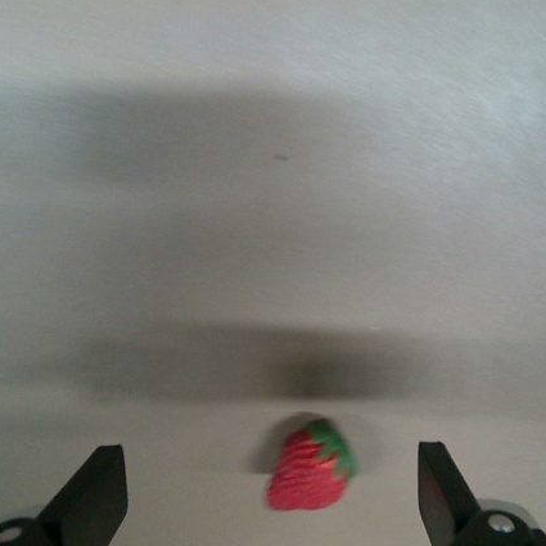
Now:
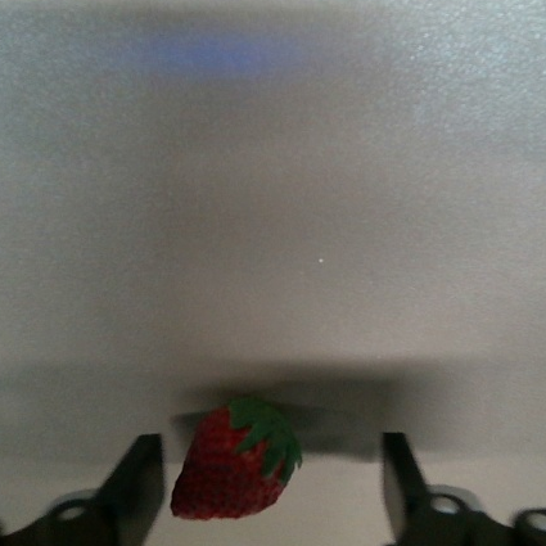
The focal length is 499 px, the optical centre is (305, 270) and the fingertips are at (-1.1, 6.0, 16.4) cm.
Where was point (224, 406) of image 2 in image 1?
[304, 428]
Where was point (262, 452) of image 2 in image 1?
[333, 460]
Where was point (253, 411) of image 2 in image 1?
[326, 432]
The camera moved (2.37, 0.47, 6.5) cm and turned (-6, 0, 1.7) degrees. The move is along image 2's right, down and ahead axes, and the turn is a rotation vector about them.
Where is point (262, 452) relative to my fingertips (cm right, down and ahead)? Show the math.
Match in image 1: (333, 460)
Lens distortion: small
With the camera's turn undone = (333, 460) rotated by (6, 0, -1.7) degrees = (337, 401)
Parallax in x = 337 - 262 = 75 px
Pixels from centre = 337 - 305 = 32 px
Depth = (focal length * move right - pixels from centre * move ahead) / parallax = (499 * 2.37 - 32 * 6.5) / 75 = (1182.63 - 208) / 75 = 974.63 / 75 = 13.0 cm
Right of the camera = (x - centre x) * depth / focal length = (262 - 305) * 13.0 / 499 = -1.1 cm
Down from the camera = (y - centre y) * depth / focal length = (452 - 270) * 13.0 / 499 = 4.7 cm
From the fingertips = (right, down, depth) - fingertips = (-1.1, 4.7, 13.0) - (-1.1, 6.0, 16.4) = (0.0, -1.3, -3.4) cm
If I closed now, would that point be between the fingertips? maybe
